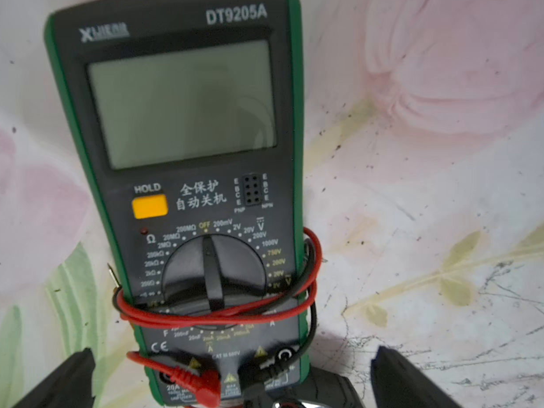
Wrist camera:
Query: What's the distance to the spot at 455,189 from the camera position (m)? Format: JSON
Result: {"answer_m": 0.169}
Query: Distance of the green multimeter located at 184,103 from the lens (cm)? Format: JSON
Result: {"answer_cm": 10.2}
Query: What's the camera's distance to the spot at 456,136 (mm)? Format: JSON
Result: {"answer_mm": 158}
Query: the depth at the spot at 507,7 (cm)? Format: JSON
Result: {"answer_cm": 13.9}
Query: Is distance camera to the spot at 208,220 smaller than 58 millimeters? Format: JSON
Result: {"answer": false}
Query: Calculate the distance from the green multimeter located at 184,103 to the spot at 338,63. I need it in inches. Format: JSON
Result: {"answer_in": 2.8}
